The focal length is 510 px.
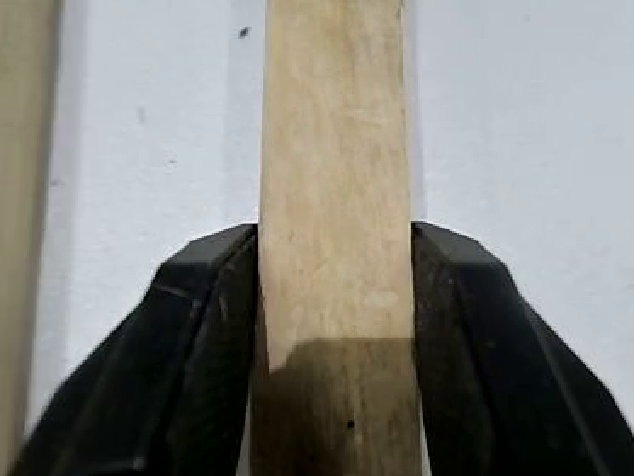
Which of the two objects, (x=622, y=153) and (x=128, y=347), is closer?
(x=128, y=347)

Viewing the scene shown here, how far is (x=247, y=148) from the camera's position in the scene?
10.5 centimetres

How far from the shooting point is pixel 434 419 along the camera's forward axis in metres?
0.072

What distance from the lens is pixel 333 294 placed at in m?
0.084

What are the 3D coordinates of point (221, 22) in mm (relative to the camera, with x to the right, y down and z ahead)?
(-21, -47, 111)

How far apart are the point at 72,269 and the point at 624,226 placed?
0.349 ft

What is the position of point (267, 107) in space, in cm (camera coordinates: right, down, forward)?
(-0.9, -2.4, 9.3)

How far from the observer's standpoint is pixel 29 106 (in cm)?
10.2

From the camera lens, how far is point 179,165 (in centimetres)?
10.5

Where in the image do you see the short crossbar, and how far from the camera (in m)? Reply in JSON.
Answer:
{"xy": [332, 72], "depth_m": 0.094}

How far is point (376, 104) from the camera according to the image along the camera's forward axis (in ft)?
0.301

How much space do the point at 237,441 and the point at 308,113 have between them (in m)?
0.055

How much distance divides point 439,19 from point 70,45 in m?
0.081

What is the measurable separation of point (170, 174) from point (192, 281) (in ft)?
0.133

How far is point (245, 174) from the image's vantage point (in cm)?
10.4

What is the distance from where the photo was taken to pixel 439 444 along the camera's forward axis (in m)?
0.070

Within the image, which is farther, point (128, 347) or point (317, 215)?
point (317, 215)
